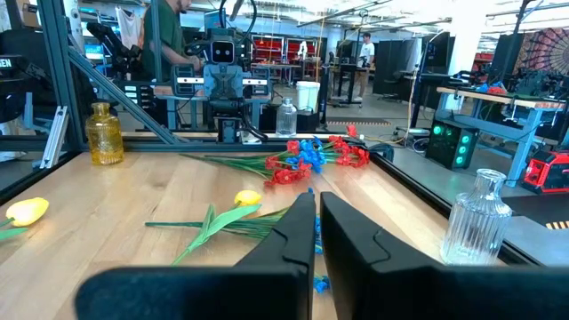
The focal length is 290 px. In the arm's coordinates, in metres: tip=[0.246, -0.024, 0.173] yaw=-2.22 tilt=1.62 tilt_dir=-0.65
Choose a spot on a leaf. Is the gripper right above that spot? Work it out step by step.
Leaf: at (19, 230)
Where the gripper would land: below the picture
Offset right in the picture ≈ -0.340 m
Offset up in the picture ≈ 0.228 m
Picture right, in the arm's axes = (cos(yaw), sin(yaw)) = (cos(-2.22), sin(-2.22)) = (-0.605, -0.797)
Picture up, in the arm's axes = (-sin(yaw), cos(yaw)) = (0.797, -0.605)
Move = offset right × picture right + offset up × picture up = -0.340 × (-0.605, -0.797) + 0.228 × (0.797, -0.605) = (0.387, 0.133) m
New position = tip + move = (0.246, -0.024) + (0.387, 0.133) = (0.633, 0.109) m
Length of the move = √(0.387² + 0.133²) = 0.409 m
Lined up (within 0.02 m)? 0.409 ≥ 0.02, so no
